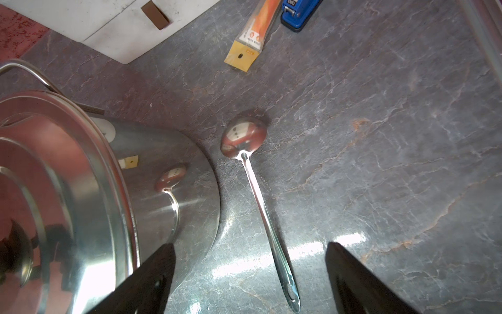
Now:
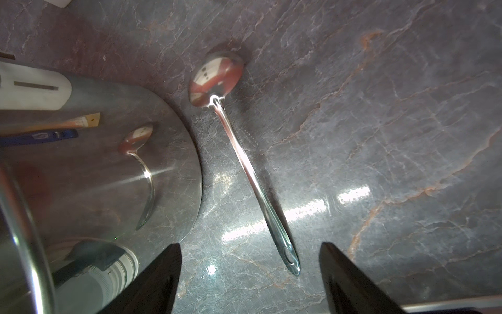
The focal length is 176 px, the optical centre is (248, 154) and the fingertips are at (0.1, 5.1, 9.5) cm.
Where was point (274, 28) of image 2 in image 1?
[290, 105]
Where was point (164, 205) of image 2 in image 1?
[183, 238]
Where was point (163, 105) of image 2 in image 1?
[194, 149]
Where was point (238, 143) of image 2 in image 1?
[259, 189]
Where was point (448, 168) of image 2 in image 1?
[420, 227]
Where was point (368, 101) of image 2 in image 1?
[359, 168]
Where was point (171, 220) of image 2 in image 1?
[187, 252]
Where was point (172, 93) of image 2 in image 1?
[204, 140]
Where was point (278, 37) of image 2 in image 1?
[292, 112]
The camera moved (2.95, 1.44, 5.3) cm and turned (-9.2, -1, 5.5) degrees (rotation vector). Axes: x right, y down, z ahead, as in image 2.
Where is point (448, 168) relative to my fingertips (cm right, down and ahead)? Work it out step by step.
Same point in image 1: (420, 227)
Lens distortion: small
Corrected for the turn = (420, 227) rotated by (9.2, 1, -5.5) degrees = (423, 181)
Disparity in x = 423 - 448 = -25 px
Pixels from centre = 423 - 248 = 175 px
Depth = (focal length * move right - pixels from centre * move ahead) / disparity = (176 * 2.95 - 175 * 5.3) / (-25) = (519.2 - 927.5) / (-25) = -408.3 / (-25) = 16.3 cm
Right of the camera = (x - centre x) * depth / focal length = (448 - 248) * 16.3 / 176 = 18.5 cm
Down from the camera = (y - centre y) * depth / focal length = (168 - 154) * 16.3 / 176 = 1.3 cm
From the fingertips = (right, down, depth) - fingertips = (18.5, 1.3, 16.3) - (0.1, 5.1, 9.5) = (18.4, -3.8, 6.8) cm
Between the fingers? no
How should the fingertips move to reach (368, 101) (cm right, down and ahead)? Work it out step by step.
Same point in image 1: (359, 168)
Lens distortion: small, but non-square pixels can throw off triangulation
Depth ≈ 17.6 cm
Right of the camera ≈ 12.1 cm
Down from the camera ≈ -4.9 cm
From the fingertips = (right, down, depth) - fingertips = (12.1, -4.9, 17.6) - (0.1, 5.1, 9.5) = (12.0, -10.0, 8.1) cm
Between the fingers? no
